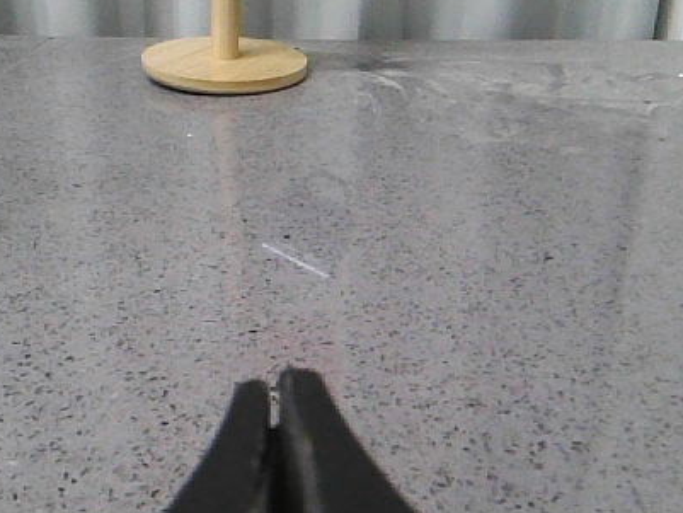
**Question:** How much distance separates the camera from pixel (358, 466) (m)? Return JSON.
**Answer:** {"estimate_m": 0.090}

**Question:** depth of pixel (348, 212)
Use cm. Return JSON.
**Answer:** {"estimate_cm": 40.7}

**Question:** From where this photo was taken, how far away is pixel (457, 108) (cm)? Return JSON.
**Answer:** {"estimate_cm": 56.7}

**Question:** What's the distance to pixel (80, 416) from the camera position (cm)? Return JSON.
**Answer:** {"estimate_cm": 25.9}

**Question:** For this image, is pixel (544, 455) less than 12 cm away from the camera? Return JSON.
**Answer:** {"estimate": false}

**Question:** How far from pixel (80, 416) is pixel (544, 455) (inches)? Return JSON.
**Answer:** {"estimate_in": 5.5}

